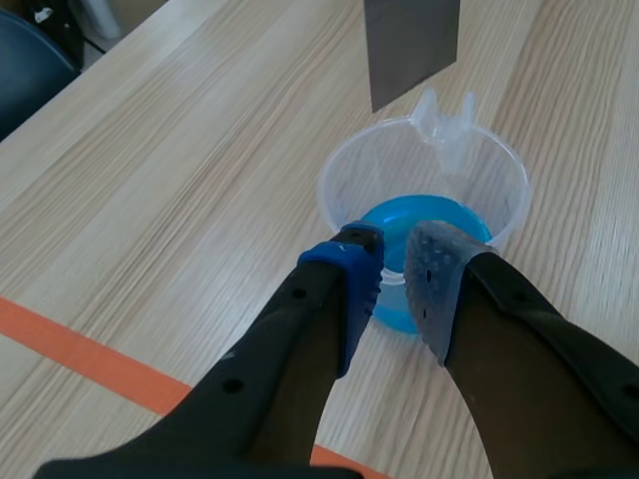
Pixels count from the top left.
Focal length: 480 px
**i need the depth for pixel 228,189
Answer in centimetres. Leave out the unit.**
35.7

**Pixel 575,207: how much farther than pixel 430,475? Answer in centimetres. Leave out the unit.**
8.0

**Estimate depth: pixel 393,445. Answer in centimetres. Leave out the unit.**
22.7

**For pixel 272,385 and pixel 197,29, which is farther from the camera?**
pixel 197,29

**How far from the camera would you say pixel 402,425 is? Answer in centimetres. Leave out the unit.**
23.3

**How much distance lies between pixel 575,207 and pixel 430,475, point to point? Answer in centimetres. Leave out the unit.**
19.1

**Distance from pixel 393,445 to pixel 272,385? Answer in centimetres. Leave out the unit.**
16.7

